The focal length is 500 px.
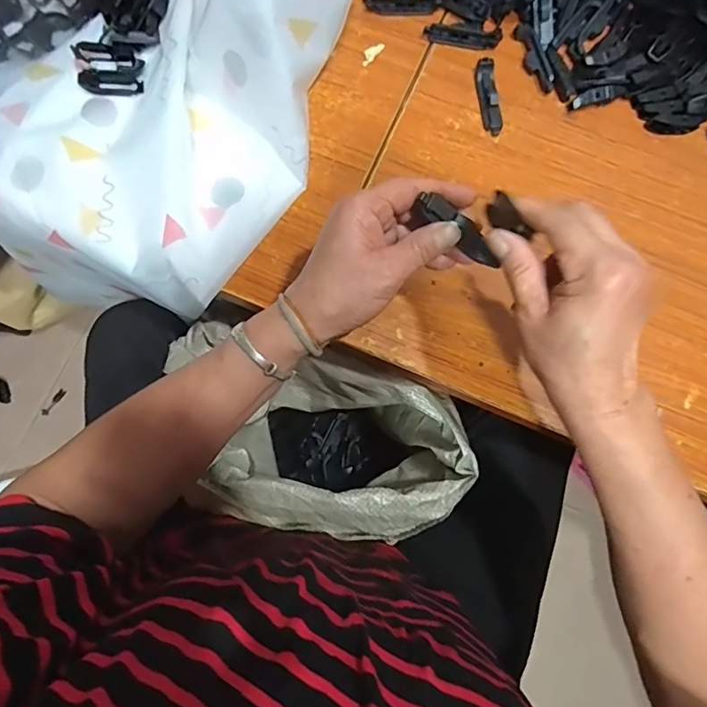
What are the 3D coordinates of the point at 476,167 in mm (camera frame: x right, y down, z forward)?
(117, -177, 477)

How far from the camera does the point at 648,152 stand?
48.6 cm

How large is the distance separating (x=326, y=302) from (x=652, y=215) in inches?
13.74

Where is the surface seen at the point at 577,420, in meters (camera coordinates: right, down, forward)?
(0.128, 0.039, 0.288)

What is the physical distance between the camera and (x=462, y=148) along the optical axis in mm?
482

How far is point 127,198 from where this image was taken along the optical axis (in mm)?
463

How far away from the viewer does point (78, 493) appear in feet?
1.037

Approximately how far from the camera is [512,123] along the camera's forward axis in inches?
19.08

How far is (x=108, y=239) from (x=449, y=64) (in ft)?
1.206

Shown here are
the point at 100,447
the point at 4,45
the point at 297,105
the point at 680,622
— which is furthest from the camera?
the point at 4,45

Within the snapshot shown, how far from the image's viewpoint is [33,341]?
1.008m

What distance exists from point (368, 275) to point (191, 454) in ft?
0.551

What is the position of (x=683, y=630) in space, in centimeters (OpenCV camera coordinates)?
(18.2, 15.3, 27.8)

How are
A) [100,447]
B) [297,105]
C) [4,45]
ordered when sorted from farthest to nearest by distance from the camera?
[4,45]
[297,105]
[100,447]

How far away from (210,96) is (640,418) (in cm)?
44.5

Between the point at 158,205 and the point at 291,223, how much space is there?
116 mm

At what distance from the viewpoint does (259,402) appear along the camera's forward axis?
35.2 cm

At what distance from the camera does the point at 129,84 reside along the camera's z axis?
1.582ft

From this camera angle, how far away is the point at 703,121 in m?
0.490

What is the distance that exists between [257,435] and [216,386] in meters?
0.334

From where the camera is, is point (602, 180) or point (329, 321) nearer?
point (329, 321)

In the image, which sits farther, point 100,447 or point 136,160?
point 136,160

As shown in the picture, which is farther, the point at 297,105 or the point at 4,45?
the point at 4,45
